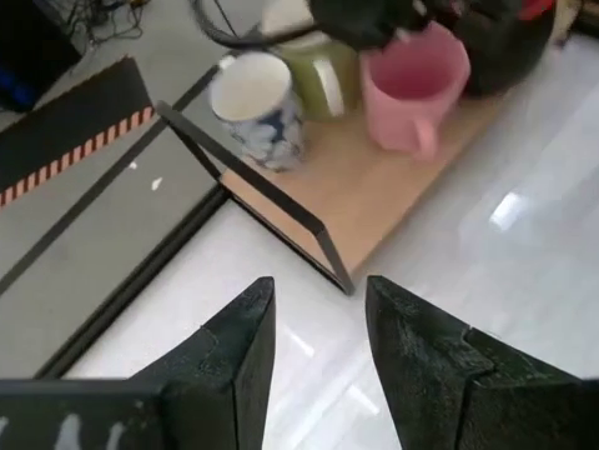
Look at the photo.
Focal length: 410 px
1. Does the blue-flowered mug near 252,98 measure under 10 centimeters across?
yes
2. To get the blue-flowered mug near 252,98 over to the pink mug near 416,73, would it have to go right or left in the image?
right
